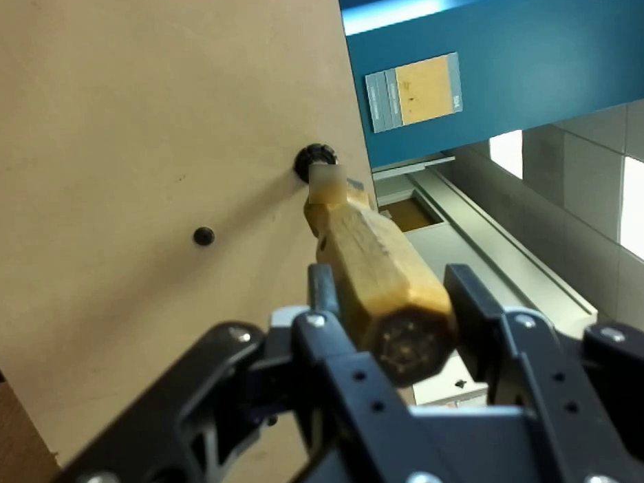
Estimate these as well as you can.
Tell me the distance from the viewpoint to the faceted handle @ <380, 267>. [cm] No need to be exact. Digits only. 16
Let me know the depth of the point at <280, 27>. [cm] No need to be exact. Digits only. 28
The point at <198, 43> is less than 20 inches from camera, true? yep
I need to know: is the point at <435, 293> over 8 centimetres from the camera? yep
